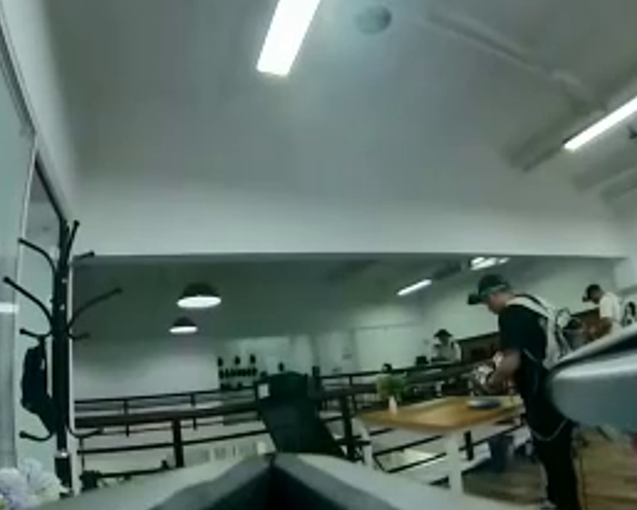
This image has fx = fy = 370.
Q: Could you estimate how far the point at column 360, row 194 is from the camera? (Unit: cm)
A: about 336.8 centimetres
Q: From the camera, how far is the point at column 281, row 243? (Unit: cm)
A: about 291.4 centimetres
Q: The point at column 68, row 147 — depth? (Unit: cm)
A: about 204.2 centimetres
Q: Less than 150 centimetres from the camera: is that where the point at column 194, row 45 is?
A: no
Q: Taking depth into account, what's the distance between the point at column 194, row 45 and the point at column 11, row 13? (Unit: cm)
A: about 164.9 centimetres
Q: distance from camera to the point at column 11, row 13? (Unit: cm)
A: about 97.8 centimetres
